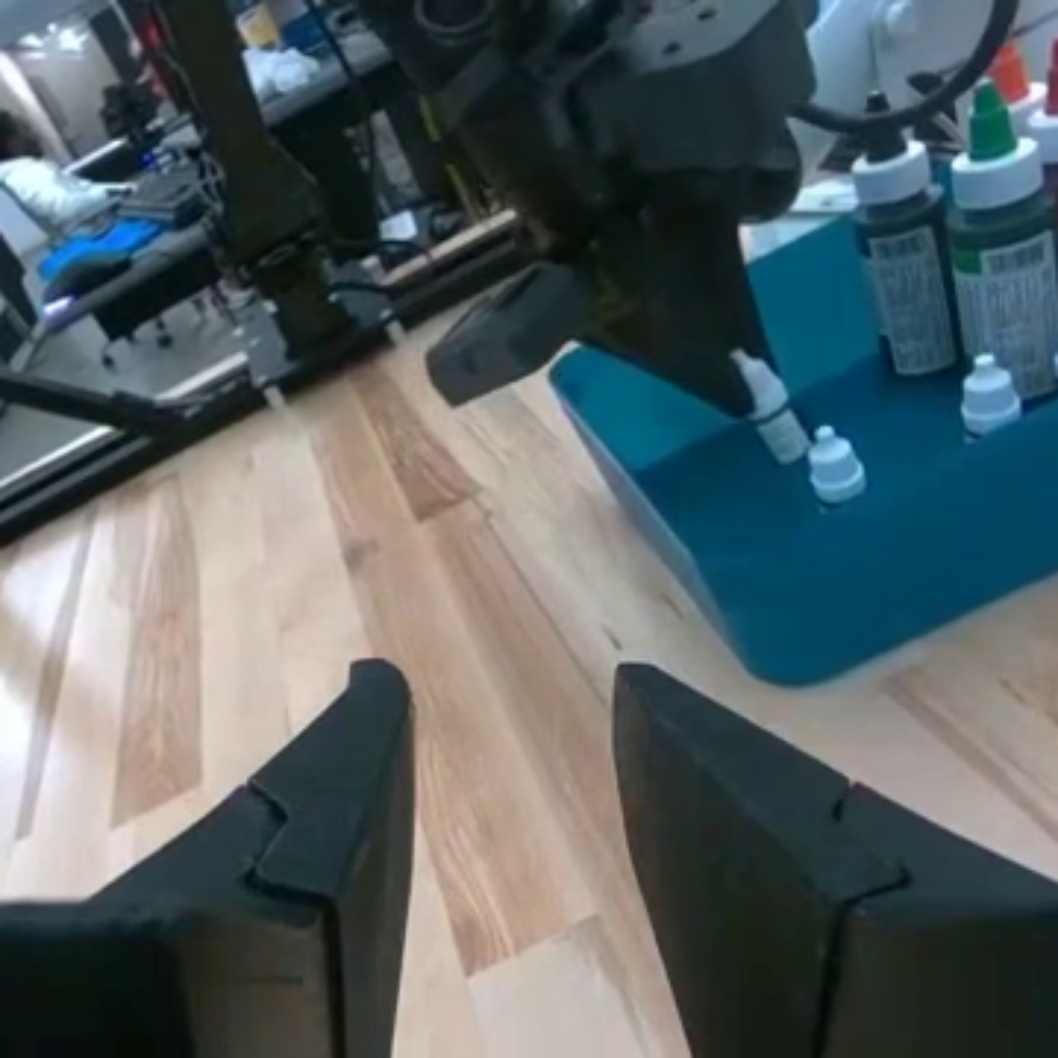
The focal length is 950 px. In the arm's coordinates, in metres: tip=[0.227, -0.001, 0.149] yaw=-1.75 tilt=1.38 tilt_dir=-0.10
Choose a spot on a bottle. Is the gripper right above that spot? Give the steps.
Bottle: pixel (768, 412)
Spot straight below the gripper: below the picture
Gap right in the picture ≈ 0.079 m
Gap up in the picture ≈ 0.243 m
Picture right, in the arm's axes = (cos(yaw), sin(yaw)) = (cos(-1.75), sin(-1.75)) = (-0.178, -0.984)
Picture up, in the arm's axes = (-sin(yaw), cos(yaw)) = (0.984, -0.178)
Move = gap right · picture right + gap up · picture up = 0.079 · (-0.178, -0.984) + 0.243 · (0.984, -0.178) = (0.225, -0.121) m
Target = tip + move = (0.227, -0.001) + (0.225, -0.121) = (0.452, -0.122) m
Distance to move = √(0.225² + (-0.121)²) = 0.255 m
Lined up (within 0.02 m)? 0.255 ≥ 0.02, so no
